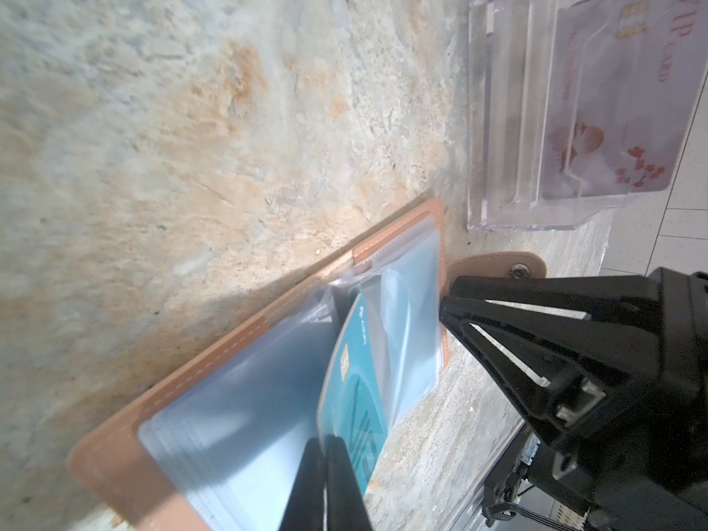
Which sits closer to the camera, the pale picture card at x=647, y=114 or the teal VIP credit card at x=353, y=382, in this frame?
teal VIP credit card
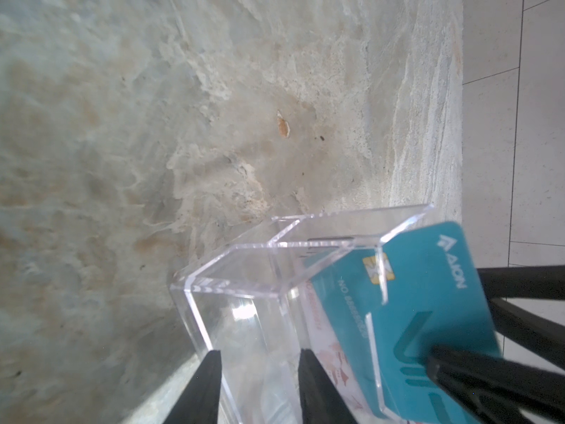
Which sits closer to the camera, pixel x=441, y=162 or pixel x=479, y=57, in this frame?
pixel x=441, y=162
